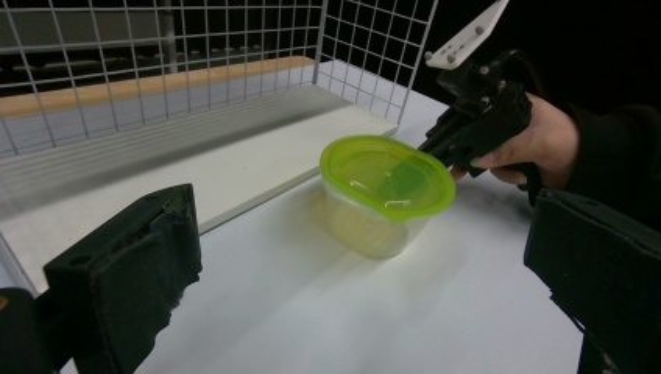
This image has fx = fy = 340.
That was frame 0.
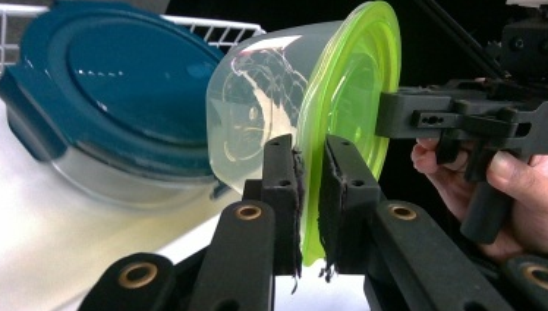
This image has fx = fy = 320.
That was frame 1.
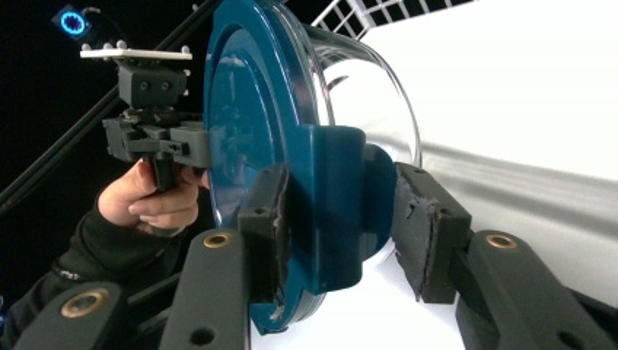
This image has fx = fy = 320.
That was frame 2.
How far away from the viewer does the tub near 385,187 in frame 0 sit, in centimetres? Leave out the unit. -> 28
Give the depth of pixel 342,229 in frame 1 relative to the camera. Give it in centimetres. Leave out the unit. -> 8
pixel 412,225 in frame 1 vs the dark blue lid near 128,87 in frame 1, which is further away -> dark blue lid near 128,87 in frame 1
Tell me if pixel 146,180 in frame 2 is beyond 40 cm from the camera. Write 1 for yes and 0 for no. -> 0
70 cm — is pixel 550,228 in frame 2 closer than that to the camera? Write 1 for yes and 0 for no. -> 1
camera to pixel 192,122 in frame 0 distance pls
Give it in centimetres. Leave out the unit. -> 36
